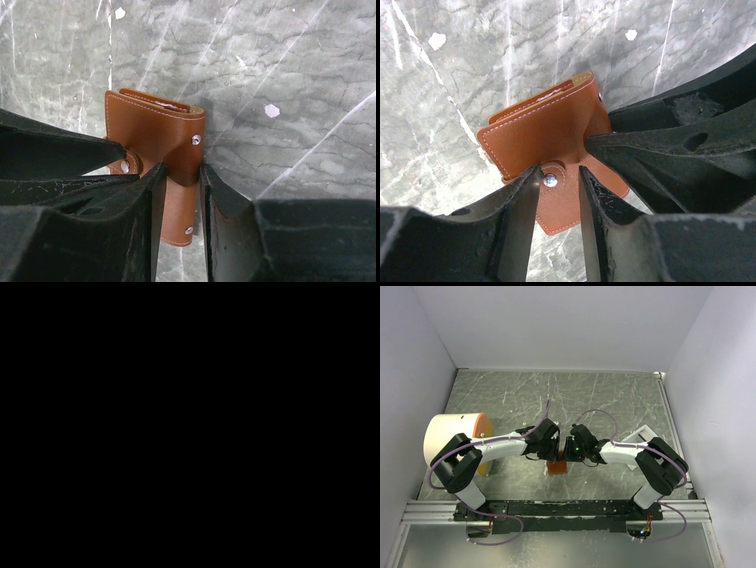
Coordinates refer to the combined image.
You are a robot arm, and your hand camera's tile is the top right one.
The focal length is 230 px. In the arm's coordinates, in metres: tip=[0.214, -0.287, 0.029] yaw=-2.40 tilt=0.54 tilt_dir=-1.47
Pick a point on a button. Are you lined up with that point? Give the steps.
Button: at (551, 181)
Going straight down, the gripper lands at: (568, 168)
Gap right in the image ≈ -0.012 m
Gap up in the image ≈ -0.006 m
Image right, in the arm's axes = (cos(yaw), sin(yaw)) = (cos(-2.40), sin(-2.40)) = (-0.737, -0.675)
Image up, in the arm's axes = (-sin(yaw), cos(yaw)) = (0.675, -0.737)
Move = gap right × image right + gap up × image up = -0.012 × (-0.737, -0.675) + (-0.006) × (0.675, -0.737) = (0.005, 0.013) m
Target = tip + move = (0.214, -0.287) + (0.005, 0.013) = (0.219, -0.274) m
Length of the move = √(0.005² + 0.013²) = 0.014 m
Lined up (within 0.02 m)? 0.014 < 0.02, so yes
